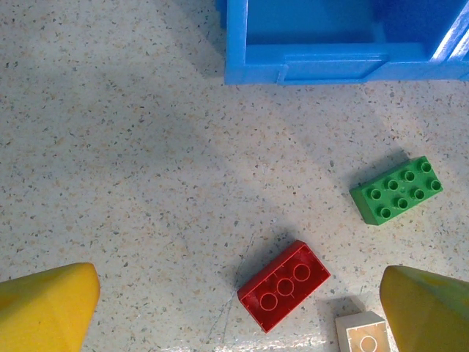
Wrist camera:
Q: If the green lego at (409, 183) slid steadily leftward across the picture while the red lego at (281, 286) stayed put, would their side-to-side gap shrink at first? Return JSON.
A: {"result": "yes"}
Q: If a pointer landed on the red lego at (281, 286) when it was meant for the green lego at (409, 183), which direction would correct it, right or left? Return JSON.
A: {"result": "right"}
